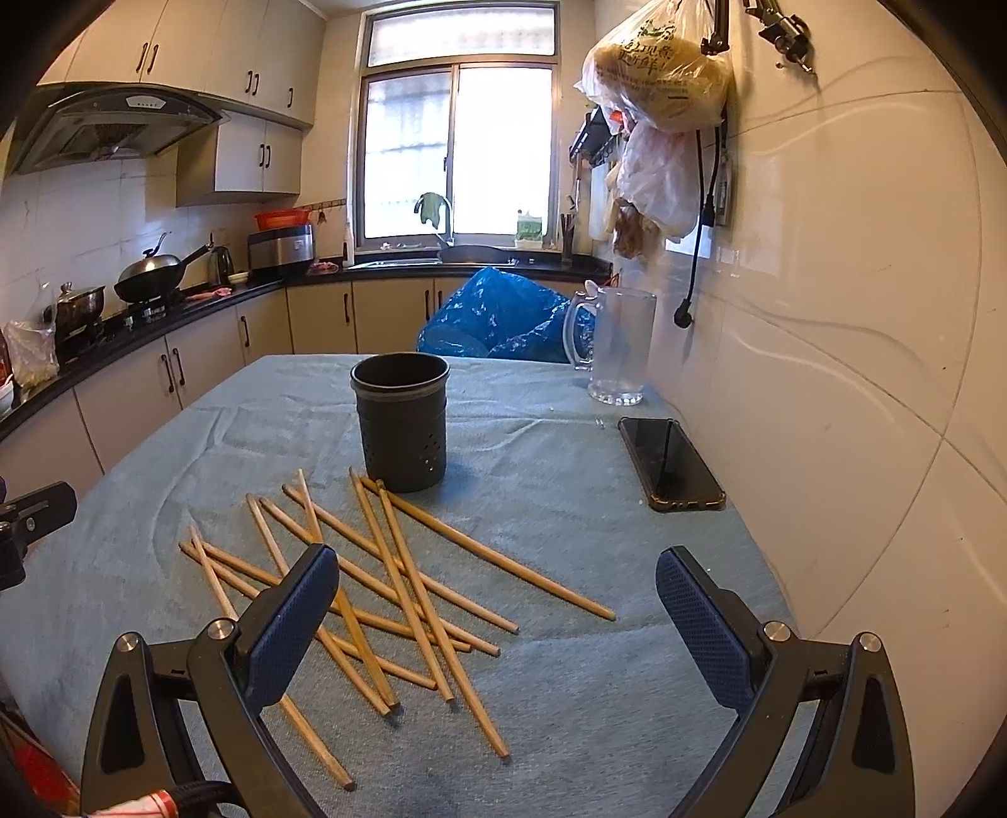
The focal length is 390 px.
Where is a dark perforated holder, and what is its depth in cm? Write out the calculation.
Pixel: (401, 422)
Edge pixels: (358, 424), (446, 421)
Apparent span = sqrt((446 - 358)^2 + (424 - 421)^2) = 88 px
True span ≈ 7.1 cm
Distance = focal length * true span / apparent span = 390 * 7.1 / 88 = 31.5 cm
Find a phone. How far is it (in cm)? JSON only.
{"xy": [671, 463], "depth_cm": 36.1}
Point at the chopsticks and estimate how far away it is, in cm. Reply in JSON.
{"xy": [401, 588], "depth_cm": 22.0}
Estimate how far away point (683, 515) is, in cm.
30.4
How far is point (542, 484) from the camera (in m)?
0.341
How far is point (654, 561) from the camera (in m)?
0.259
